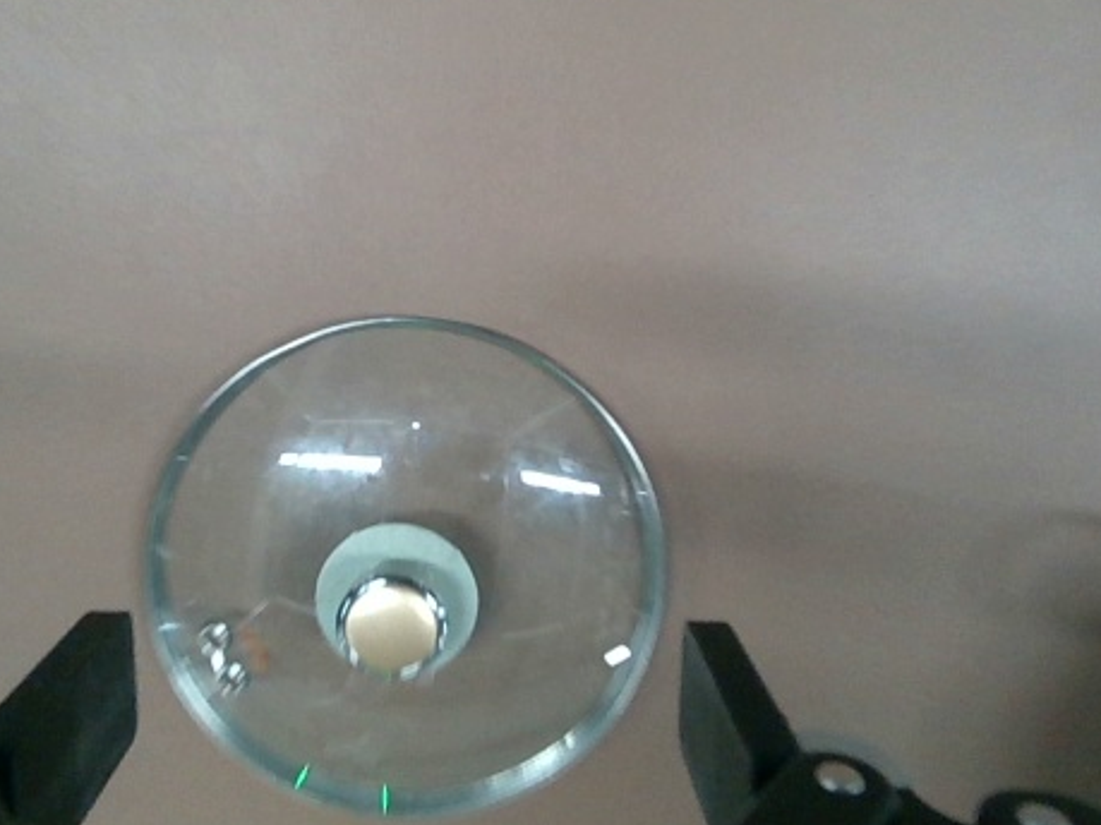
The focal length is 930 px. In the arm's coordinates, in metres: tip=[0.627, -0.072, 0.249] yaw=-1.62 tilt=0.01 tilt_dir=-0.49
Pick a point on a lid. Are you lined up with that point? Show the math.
Lid: pixel (406, 454)
Where the gripper would land: (443, 415)
Offset right in the image ≈ -0.016 m
Offset up in the image ≈ -0.017 m
Image right, in the arm's axes = (cos(yaw), sin(yaw)) = (cos(-1.62), sin(-1.62)) = (-0.049, -0.999)
Image up, in the arm's axes = (-sin(yaw), cos(yaw)) = (0.999, -0.049)
Move = offset right · image right + offset up · image up = -0.016 · (-0.049, -0.999) + (-0.017) · (0.999, -0.049) = (-0.016, 0.017) m
Goal = tip + move = (0.627, -0.072) + (-0.016, 0.017) = (0.611, -0.055) m
Distance to move = √((-0.016)² + 0.017²) = 0.023 m
Lined up (within 0.02 m)? 0.023 ≥ 0.02, so no
